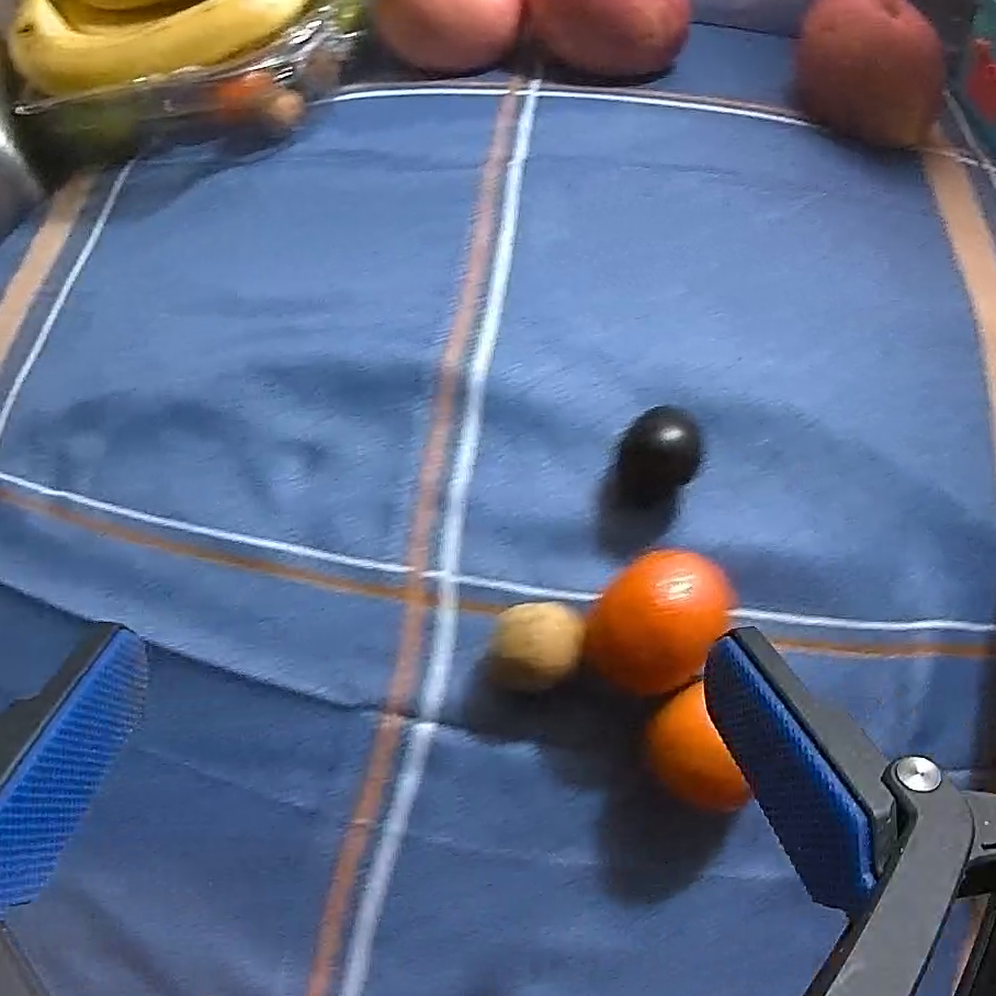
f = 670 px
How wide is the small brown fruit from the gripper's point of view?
0.023 m.
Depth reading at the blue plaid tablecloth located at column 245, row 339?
0.240 m.
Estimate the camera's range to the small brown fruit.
0.159 m.
